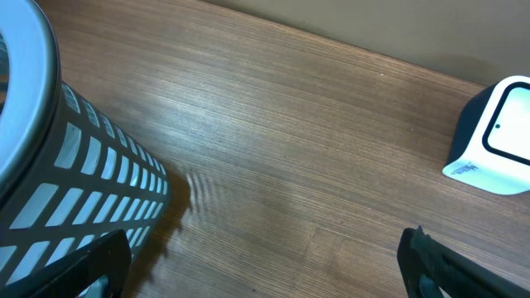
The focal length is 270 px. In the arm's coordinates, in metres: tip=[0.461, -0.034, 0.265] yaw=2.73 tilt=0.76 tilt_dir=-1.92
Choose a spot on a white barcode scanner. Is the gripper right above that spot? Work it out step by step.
White barcode scanner: at (489, 160)
Spot straight below the gripper: (274, 235)
Gap right in the image: about 0.249 m
Gap up in the image: about 0.086 m
Image right, in the arm's axes = (cos(yaw), sin(yaw)) = (cos(2.73), sin(2.73)) = (-0.916, 0.400)
Image up, in the arm's axes = (-sin(yaw), cos(yaw)) = (-0.400, -0.916)
Move = gap right * image right + gap up * image up = 0.249 * (-0.916, 0.400) + 0.086 * (-0.400, -0.916) = (-0.262, 0.021) m
Target = tip + move = (0.461, -0.034) + (-0.262, 0.021) = (0.199, -0.013) m
Length of the move = sqrt((-0.262)^2 + 0.021^2) = 0.263 m
Lined up (within 0.02 m)? 0.263 >= 0.02, so no
